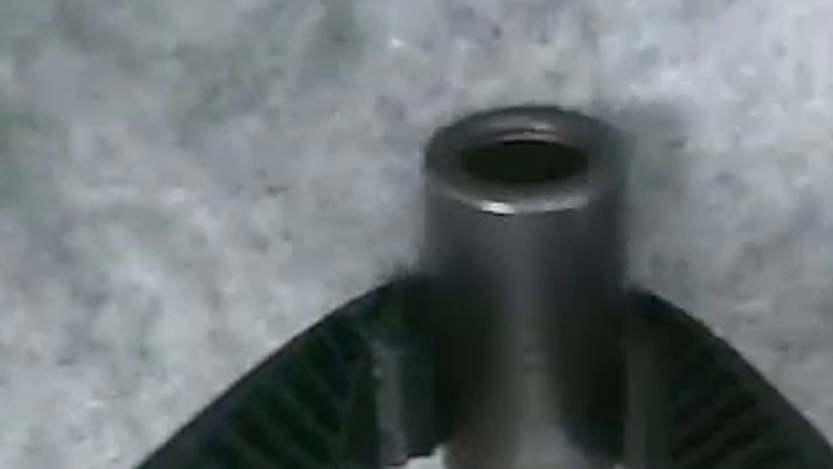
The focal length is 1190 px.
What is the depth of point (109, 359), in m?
0.120
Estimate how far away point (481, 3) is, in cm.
10.3
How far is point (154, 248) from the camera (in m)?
0.114
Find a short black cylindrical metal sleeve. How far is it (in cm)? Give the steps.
Pixel: (525, 264)
Endpoints: (430, 306), (623, 306)
Size in the image = 623 - 430 = 193 px
True size ≈ 1.8 cm
Depth = focal length × true size / size in the image = 1190 × 1.8 / 193 = 11.1 cm
